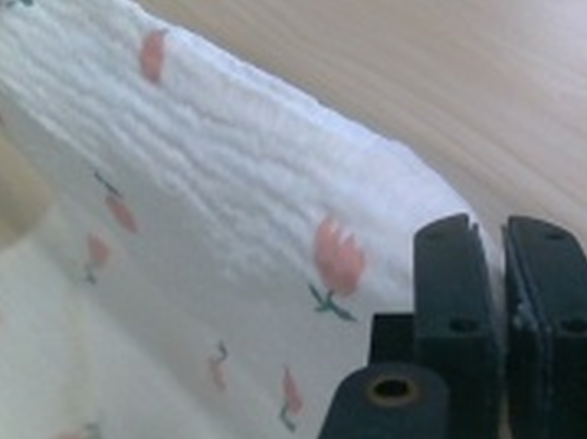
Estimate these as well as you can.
am i right that the spot at pixel (464, 129) is further from camera than the spot at pixel (1, 21)
Yes.
How far is the spot at pixel (1, 21) to the spot at pixel (480, 149)?
~21.7 cm.
Tell me how far into the scene the spot at pixel (480, 149) sits, measured from the camera.
~35.9 cm.
